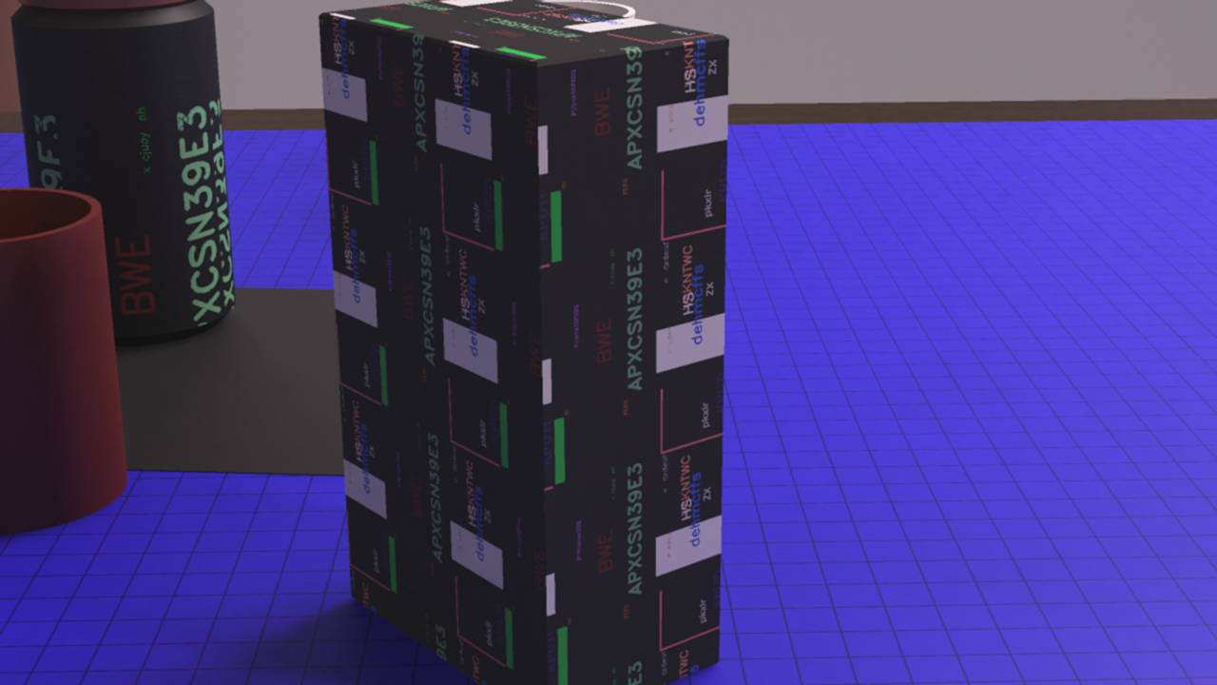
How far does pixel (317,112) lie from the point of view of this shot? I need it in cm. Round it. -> Estimated at 511 cm.
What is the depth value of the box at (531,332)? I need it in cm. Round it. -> It's roughly 43 cm from the lens.
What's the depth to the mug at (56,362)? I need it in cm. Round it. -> Roughly 56 cm.
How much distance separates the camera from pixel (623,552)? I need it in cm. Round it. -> It's about 46 cm away.
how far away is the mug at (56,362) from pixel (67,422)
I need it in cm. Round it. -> 2 cm or so.
